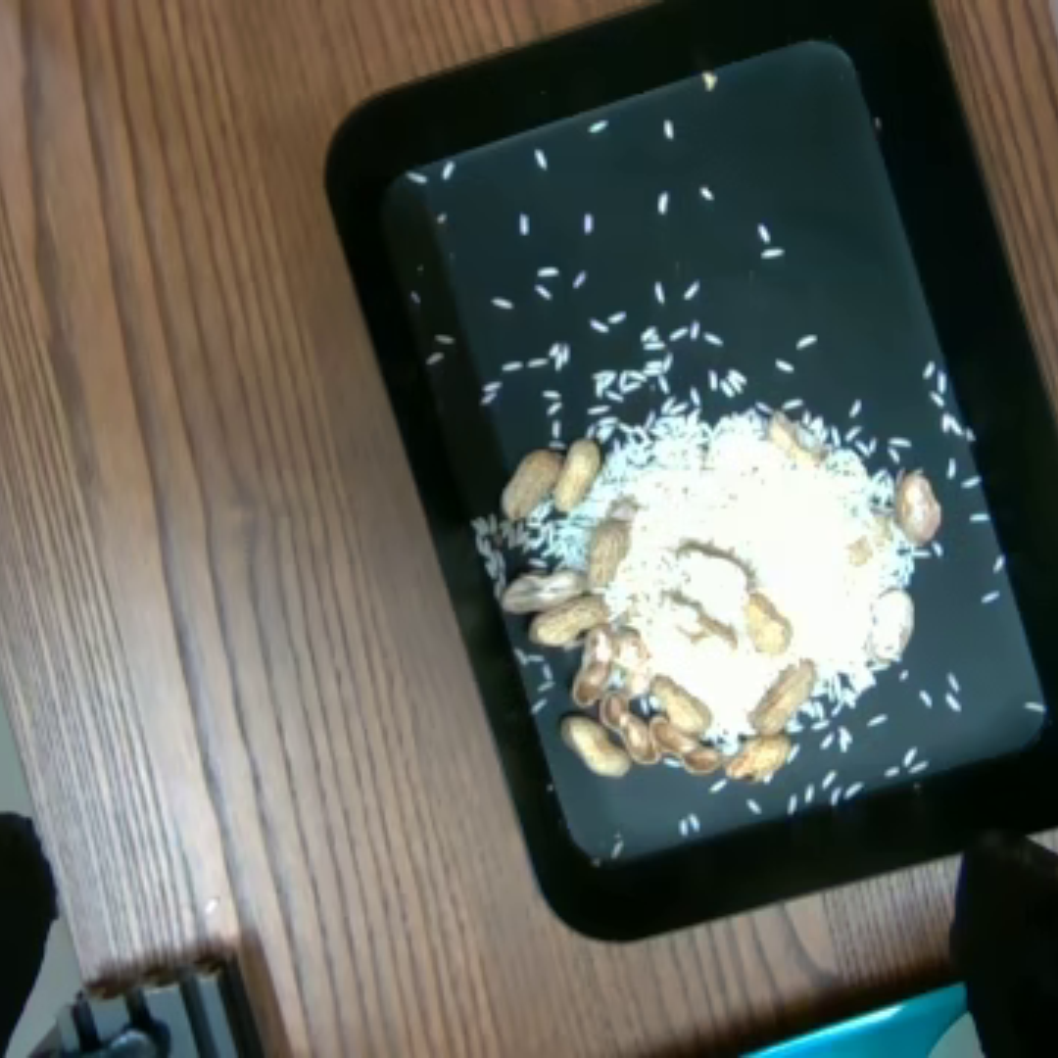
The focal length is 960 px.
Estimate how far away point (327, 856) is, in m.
0.338
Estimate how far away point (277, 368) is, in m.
0.333
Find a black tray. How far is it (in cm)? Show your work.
Location: (839, 89)
Edge pixels: (437, 541), (1034, 363)
Span in pixels = √((1034 − 437)² + (541 − 363)²) = 623 px
Actual span ≈ 19.0 cm
Distance from the camera = focal length × actual span / span in pixels = 960 × 19.0 / 623 = 29.3 cm
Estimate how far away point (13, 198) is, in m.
0.337
